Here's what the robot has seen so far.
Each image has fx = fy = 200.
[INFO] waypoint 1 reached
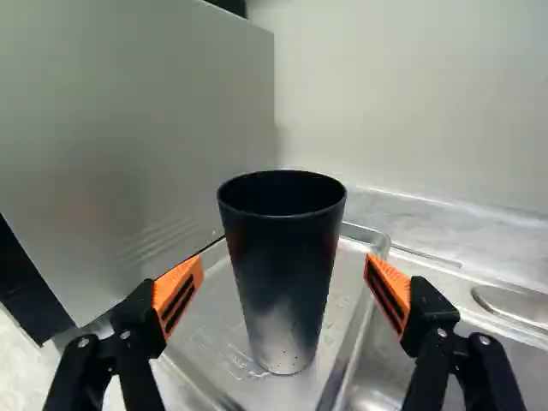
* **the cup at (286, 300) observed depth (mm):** 135
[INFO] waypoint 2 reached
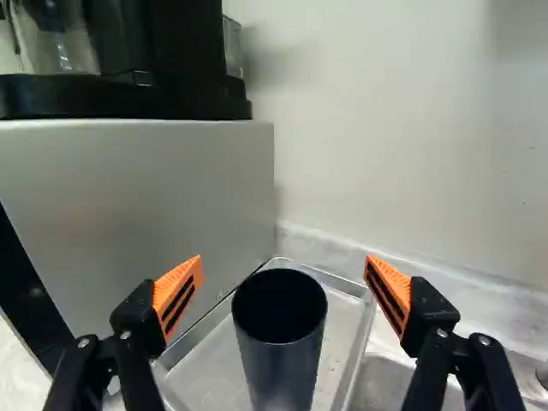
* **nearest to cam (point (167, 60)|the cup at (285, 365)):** cup at (285, 365)
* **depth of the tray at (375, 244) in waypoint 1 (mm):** 355
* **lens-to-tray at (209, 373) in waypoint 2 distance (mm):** 285
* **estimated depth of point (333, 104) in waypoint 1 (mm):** 372
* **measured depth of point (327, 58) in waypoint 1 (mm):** 349
